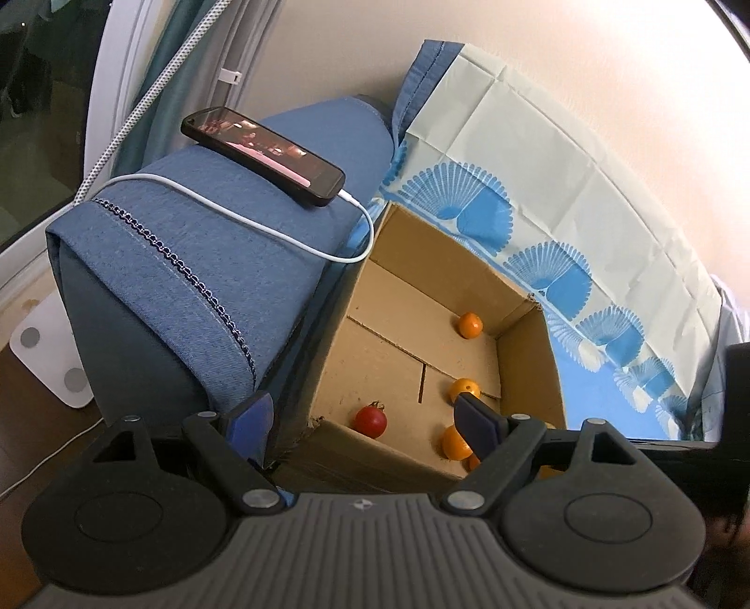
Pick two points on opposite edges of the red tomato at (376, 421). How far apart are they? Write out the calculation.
Physical span ≈ 3.1 cm
Edge pixels: (358, 411), (387, 427)
Span in pixels = √((387 - 358)² + (427 - 411)²) = 33 px
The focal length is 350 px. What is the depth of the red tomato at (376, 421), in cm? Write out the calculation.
Depth = focal length × physical span / span in pixels = 350 × 3.1 / 33 = 32.9 cm
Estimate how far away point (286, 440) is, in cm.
22.4
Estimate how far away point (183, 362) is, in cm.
16.4
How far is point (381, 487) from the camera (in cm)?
24.1
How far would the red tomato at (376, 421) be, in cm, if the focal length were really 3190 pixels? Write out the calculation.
Depth = focal length × physical span / span in pixels = 3190 × 3.1 / 33 = 299.7 cm
